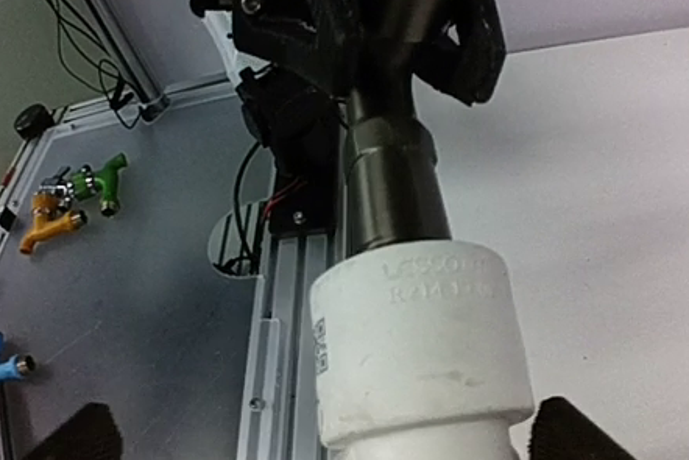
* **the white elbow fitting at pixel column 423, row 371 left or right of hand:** right
